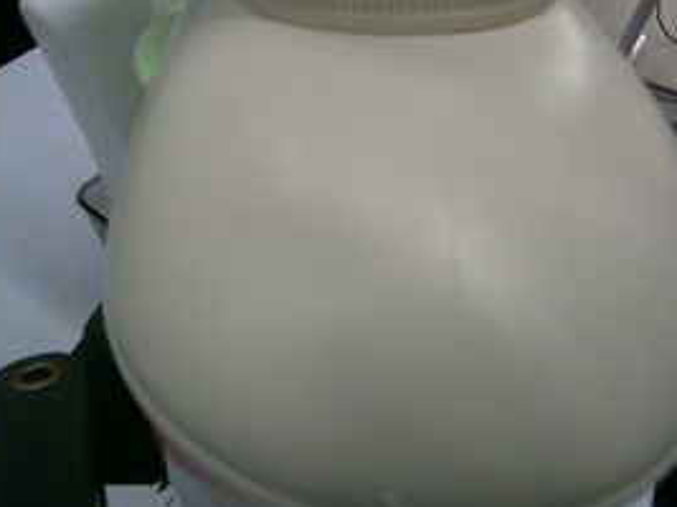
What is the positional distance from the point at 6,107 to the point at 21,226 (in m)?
0.141

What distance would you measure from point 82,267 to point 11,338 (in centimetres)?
6.0

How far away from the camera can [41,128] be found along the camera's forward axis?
427mm

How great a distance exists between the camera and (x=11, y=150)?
16.18 inches

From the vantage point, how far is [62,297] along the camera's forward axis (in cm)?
33.5

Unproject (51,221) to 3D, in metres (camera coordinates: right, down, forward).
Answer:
(-0.200, -0.022, 0.371)

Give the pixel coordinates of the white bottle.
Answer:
(100,24)

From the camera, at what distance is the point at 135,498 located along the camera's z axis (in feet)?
0.887

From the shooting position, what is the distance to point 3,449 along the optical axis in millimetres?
63

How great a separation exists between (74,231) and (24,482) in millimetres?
343

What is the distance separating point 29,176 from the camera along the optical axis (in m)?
0.395

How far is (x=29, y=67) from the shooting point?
474mm

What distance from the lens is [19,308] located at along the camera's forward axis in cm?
33.0

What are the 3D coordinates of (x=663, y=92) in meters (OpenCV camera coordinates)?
(0.846, -0.422, 1.484)
